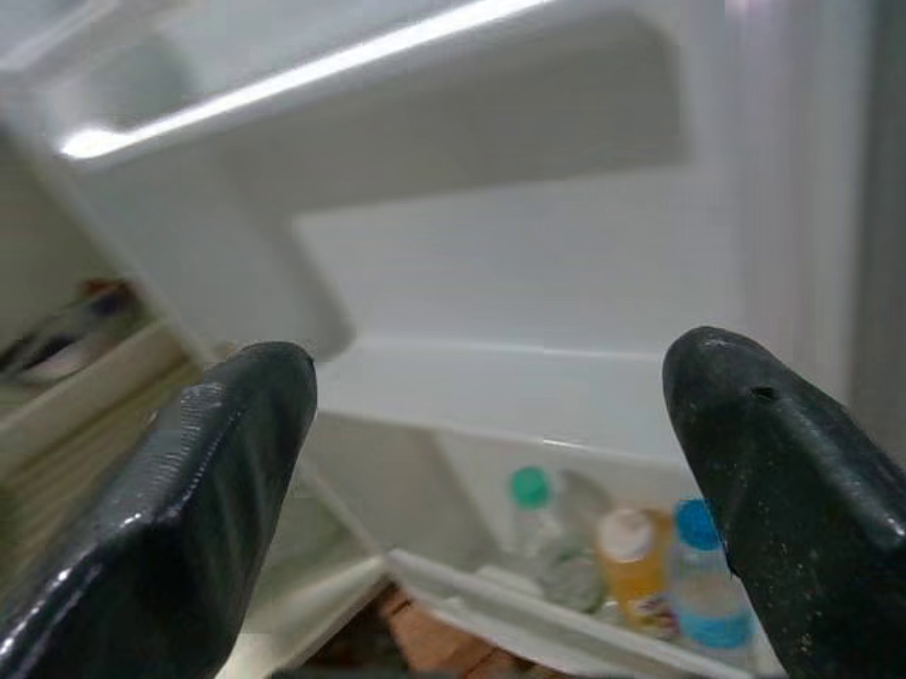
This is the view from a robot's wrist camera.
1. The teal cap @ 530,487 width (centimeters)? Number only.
3.1
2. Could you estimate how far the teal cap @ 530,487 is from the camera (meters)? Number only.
0.464
